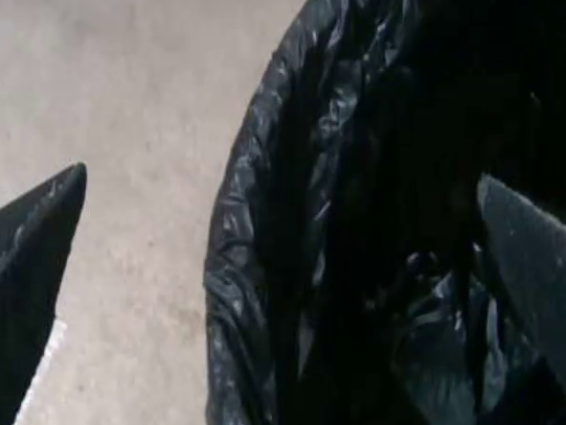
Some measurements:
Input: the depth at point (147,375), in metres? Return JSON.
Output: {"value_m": 0.410}
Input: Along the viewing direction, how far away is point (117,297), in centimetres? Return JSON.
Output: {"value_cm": 43.9}
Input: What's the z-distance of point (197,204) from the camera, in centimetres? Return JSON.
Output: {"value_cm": 45.6}
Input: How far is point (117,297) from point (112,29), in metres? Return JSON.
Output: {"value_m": 0.264}
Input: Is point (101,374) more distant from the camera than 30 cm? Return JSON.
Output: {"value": true}
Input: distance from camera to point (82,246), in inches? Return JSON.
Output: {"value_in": 18.2}
